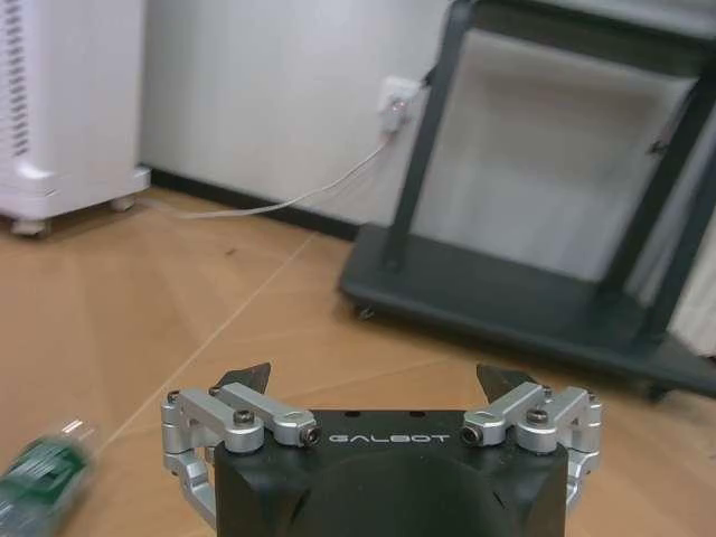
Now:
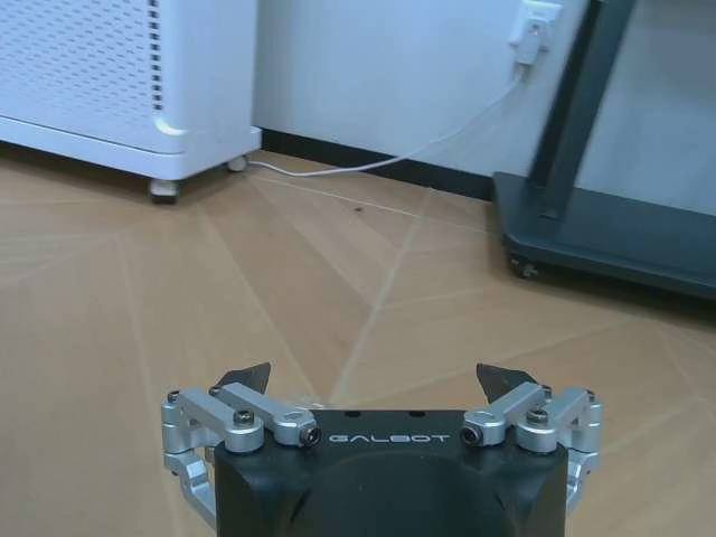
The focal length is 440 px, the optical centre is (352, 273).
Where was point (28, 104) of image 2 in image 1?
out of view
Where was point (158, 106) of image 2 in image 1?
[22, 151]
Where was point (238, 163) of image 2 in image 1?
[121, 203]
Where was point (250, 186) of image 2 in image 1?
[129, 225]
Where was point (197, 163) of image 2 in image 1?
[66, 204]
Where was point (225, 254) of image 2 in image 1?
[75, 291]
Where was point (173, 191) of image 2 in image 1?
[39, 229]
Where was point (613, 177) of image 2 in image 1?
[468, 231]
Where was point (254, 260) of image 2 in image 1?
[103, 297]
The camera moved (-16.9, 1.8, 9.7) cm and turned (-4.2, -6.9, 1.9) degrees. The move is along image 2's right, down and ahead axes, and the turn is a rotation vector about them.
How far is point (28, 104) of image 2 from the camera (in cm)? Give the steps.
In image 1: out of view, so can't triangulate
Depth ≈ 72.8 cm
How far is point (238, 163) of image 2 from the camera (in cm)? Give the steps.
In image 1: (121, 203)
Lens distortion: small
Without the rotation = (121, 203) rotated by (4.2, 6.9, -1.9) degrees = (180, 181)
Parallax in x = 180 - 238 = -58 px
Pixels from centre = 180 - 352 = -172 px
Depth = (focal length * move right - pixels from centre * move ahead) / parallax = (440 * (-16.9) - (-172) * 9.7) / (-58) = (-7436 - (-1668.4)) / (-58) = -5767.6 / (-58) = 99.4 cm
